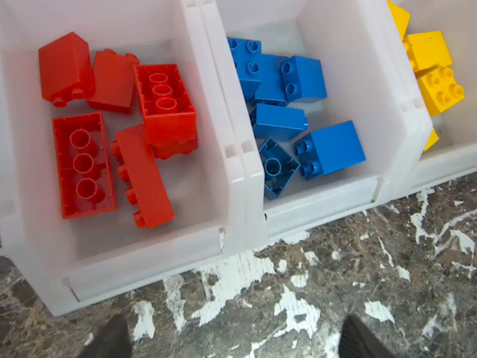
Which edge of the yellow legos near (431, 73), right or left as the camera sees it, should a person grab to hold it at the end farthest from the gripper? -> Right
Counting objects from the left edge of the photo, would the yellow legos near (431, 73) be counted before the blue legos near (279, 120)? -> No
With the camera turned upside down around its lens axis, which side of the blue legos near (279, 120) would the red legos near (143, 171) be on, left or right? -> Right
